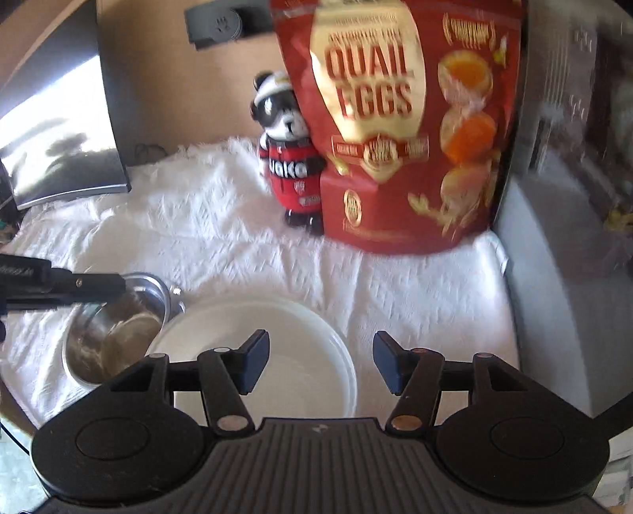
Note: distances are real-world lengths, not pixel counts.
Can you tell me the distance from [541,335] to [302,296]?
0.908ft

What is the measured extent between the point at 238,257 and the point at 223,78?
0.32m

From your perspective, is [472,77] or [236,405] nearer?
[236,405]

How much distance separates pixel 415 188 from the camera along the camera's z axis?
0.32 m

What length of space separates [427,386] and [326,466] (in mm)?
37

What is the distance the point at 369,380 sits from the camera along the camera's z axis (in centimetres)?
28.1

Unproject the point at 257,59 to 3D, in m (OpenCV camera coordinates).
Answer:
(-0.100, -0.332, 0.379)

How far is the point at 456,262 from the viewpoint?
376mm

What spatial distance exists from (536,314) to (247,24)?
1.745 ft

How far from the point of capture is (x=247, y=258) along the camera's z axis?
1.391 feet

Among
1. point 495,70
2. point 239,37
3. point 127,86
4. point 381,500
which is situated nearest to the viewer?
point 381,500

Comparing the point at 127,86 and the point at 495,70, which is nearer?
the point at 495,70

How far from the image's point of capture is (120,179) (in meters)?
0.46

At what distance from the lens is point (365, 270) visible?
1.273ft

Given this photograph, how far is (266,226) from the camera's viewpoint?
467 mm

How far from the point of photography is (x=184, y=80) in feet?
1.40

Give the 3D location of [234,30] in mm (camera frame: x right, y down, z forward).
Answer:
(-131, -360, 327)

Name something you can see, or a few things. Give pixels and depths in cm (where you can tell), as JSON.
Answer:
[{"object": "white plate", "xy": [277, 339]}, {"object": "panda figurine", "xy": [287, 157], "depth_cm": 35.4}, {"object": "steel bowl", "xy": [114, 336], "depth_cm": 32.7}, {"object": "red quail-egg pouch", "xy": [399, 130], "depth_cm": 27.7}]
